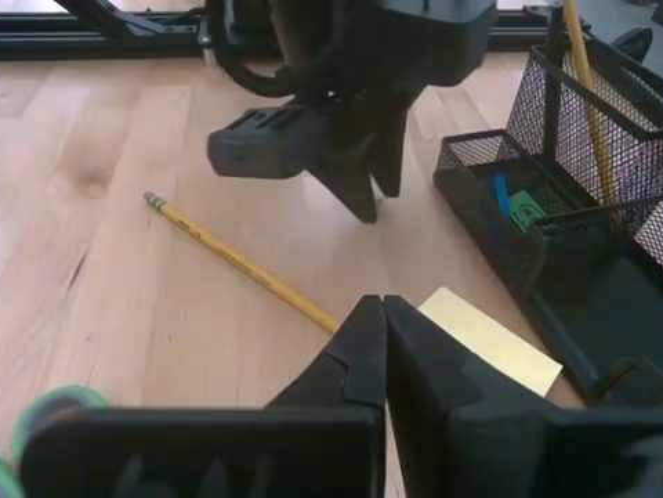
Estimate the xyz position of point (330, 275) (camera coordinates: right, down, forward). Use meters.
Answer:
(0.000, 0.017, 0.279)

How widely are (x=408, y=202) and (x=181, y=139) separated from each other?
19.5cm

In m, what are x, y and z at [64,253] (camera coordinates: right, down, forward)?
(-0.169, 0.003, 0.286)

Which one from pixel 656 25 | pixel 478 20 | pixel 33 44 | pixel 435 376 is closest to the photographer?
pixel 435 376

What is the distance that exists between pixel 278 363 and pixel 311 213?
0.382 ft

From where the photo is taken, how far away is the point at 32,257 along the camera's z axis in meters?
0.283

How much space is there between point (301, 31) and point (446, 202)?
163 millimetres

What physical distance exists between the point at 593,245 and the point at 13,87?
0.506 meters

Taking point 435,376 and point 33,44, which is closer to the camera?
point 435,376

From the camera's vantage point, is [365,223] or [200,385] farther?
[365,223]

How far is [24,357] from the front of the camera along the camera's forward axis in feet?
0.776

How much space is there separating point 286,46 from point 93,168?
0.652 feet

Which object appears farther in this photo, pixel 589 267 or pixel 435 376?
pixel 589 267

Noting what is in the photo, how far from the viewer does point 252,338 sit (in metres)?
0.248

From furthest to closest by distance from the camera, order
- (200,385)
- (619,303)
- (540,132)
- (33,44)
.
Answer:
(33,44) → (540,132) → (619,303) → (200,385)

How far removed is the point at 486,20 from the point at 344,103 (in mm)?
77

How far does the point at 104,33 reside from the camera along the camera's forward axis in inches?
17.68

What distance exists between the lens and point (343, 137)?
0.227 meters

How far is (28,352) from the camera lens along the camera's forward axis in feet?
0.784

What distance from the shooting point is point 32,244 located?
0.291m

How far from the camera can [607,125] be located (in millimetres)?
248

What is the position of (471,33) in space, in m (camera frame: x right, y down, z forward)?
(0.063, -0.097, 0.199)

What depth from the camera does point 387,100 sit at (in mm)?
257
